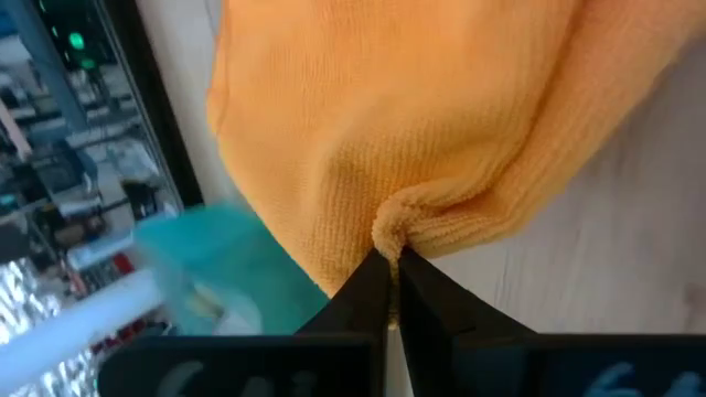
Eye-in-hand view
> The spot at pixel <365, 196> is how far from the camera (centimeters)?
approx. 11.5 cm
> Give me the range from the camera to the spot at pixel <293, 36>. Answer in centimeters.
approx. 15.2 cm
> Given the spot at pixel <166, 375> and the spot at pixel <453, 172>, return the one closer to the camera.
the spot at pixel <166, 375>
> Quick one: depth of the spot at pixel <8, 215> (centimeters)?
approx. 227.7 cm
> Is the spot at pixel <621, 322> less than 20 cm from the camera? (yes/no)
yes
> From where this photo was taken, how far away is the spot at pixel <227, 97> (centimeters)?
approx. 18.5 cm
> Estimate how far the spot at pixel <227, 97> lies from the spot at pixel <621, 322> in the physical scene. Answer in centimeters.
approx. 19.3 cm
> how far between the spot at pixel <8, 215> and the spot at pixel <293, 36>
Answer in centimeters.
approx. 307.1 cm
